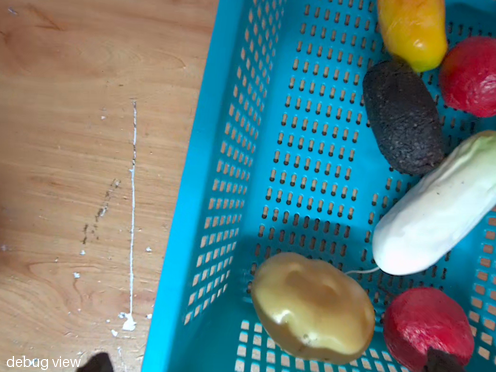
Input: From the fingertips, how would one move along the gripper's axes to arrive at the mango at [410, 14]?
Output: 10.8 cm right, 8.7 cm up and 19.9 cm forward.
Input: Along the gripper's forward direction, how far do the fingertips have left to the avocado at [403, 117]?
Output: Around 16.4 cm to go.
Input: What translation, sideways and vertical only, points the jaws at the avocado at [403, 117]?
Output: Shift 10.1 cm right and 2.4 cm up.
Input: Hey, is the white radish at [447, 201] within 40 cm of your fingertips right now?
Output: yes
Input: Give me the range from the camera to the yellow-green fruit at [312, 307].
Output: 21.5 cm, roughly.
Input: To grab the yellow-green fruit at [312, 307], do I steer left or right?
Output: From what I can see, right.
